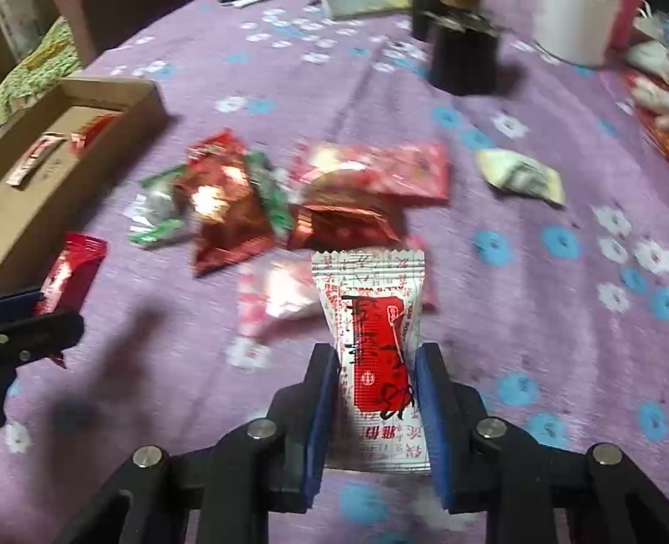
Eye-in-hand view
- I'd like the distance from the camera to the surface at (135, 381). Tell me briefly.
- Roughly 178 mm from the viewpoint.
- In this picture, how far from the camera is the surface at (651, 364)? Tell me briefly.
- The depth is 147 mm.
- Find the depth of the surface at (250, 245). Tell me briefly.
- Roughly 212 mm.
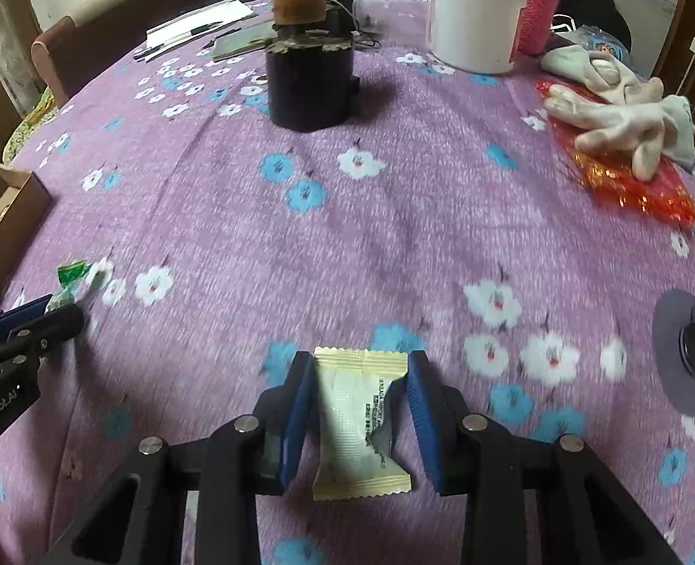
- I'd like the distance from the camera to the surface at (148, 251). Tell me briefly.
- Roughly 163 mm from the viewpoint.
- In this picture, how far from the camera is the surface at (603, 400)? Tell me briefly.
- The depth is 98 mm.
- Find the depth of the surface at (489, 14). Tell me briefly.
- Roughly 180 mm.
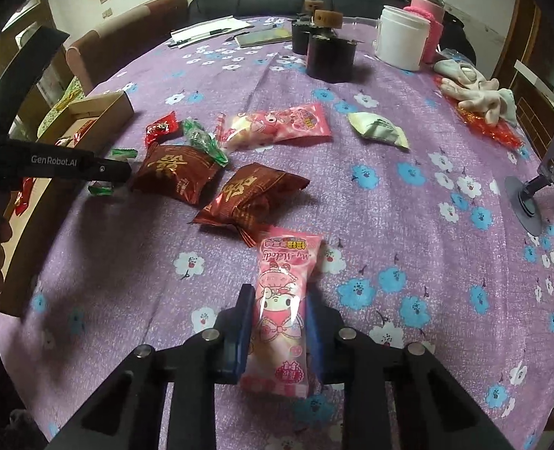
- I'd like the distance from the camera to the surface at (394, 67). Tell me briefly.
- Roughly 273 mm from the viewpoint.
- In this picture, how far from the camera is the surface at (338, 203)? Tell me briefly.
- The depth is 153 mm.
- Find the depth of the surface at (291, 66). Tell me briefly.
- Roughly 252 mm.
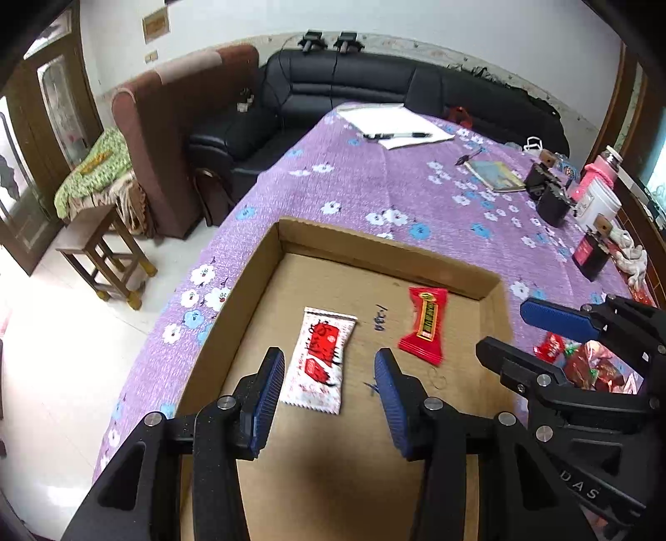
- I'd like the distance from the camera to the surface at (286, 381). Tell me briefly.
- Roughly 161 mm from the viewpoint.
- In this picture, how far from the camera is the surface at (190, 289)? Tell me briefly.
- The depth is 201 mm.
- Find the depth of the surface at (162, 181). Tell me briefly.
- Roughly 923 mm.
